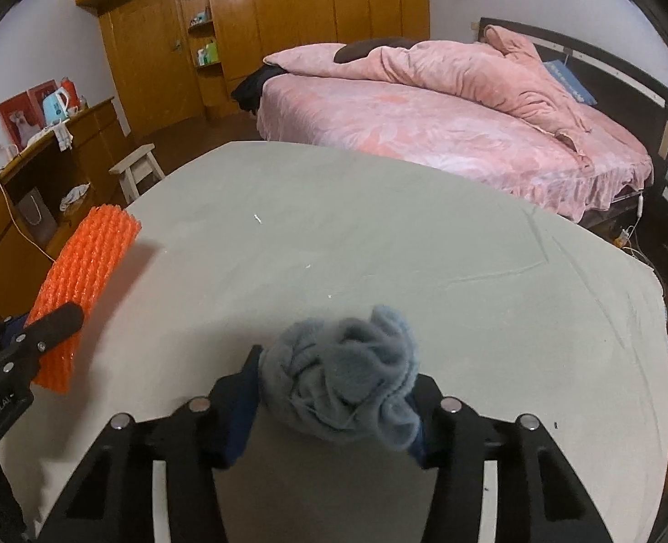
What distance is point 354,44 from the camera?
895mm

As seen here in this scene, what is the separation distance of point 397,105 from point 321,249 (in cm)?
56.6

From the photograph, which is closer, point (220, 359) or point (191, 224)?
point (220, 359)

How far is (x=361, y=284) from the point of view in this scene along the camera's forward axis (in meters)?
0.158

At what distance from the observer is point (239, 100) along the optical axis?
1346 mm

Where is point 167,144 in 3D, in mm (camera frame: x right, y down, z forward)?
(-1519, -1192, 2053)

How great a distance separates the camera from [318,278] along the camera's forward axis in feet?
0.536

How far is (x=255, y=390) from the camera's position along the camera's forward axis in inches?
3.73

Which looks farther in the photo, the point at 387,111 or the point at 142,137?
the point at 142,137

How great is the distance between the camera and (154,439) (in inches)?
2.31

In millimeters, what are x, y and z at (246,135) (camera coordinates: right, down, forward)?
(-657, -1047, 1887)

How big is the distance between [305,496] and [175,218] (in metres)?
0.240

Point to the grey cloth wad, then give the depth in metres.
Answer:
[342, 376], 0.083 metres

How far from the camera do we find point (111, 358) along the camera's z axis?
0.130 meters

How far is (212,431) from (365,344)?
0.054 metres

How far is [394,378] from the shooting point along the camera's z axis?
0.079m

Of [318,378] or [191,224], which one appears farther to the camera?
[191,224]

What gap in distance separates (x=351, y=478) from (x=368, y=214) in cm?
16.8
